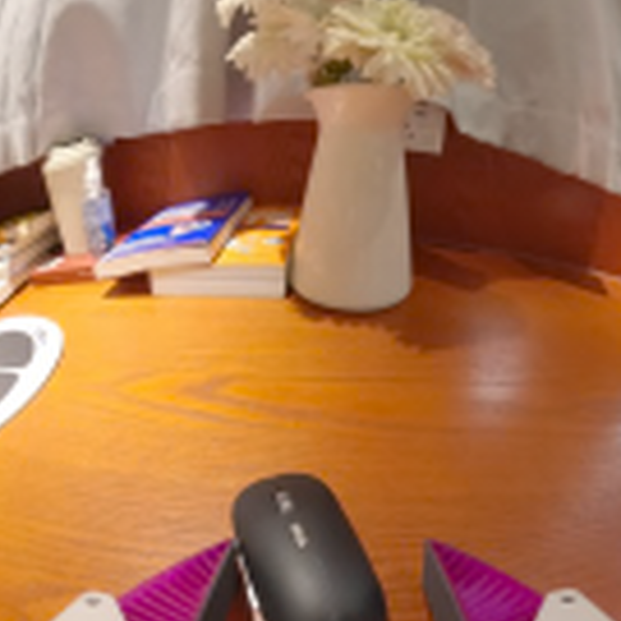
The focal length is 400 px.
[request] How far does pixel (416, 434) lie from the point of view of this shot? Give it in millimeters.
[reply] 258 mm
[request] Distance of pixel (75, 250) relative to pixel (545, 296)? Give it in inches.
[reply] 25.2 in
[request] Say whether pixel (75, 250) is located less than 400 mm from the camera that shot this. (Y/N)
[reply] N
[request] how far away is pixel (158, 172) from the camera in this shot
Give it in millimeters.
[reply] 568 mm
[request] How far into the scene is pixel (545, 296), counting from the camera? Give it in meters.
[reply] 0.457 m
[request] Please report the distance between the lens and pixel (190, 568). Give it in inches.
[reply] 4.6 in
